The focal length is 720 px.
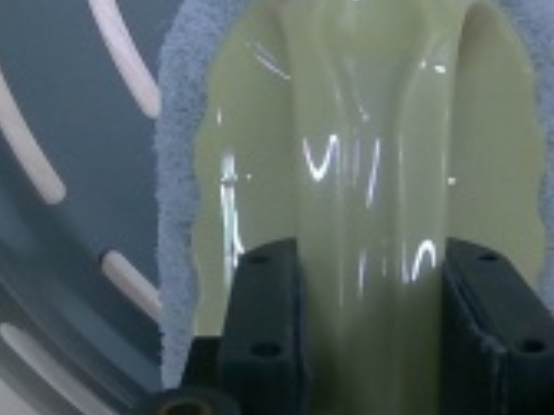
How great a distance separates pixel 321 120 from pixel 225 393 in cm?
4.0

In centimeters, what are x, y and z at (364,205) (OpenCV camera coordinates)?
(1.2, 0.0, 9.4)

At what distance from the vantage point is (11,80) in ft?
0.72

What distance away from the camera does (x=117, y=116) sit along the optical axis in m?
0.22

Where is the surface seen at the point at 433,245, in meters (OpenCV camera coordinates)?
(0.021, 0.005, 0.095)

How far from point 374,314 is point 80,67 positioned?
155mm

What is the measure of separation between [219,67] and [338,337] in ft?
0.16

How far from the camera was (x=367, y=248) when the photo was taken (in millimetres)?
94

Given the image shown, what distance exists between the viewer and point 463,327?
0.274ft

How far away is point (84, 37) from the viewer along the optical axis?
0.719ft

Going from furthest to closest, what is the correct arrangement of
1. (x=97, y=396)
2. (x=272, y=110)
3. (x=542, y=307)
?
1. (x=97, y=396)
2. (x=272, y=110)
3. (x=542, y=307)

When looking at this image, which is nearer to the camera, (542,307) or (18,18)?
(542,307)

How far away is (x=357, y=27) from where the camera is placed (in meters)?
0.10

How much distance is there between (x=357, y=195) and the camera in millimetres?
94

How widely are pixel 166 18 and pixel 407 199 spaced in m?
0.14

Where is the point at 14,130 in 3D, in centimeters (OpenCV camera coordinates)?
(-7.9, -2.3, 22.1)

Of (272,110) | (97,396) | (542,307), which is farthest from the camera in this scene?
(97,396)

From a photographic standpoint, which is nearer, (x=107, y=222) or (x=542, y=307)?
(x=542, y=307)

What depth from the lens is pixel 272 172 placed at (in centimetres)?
11.2

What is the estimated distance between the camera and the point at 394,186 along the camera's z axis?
94mm

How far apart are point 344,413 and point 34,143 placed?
0.518 feet
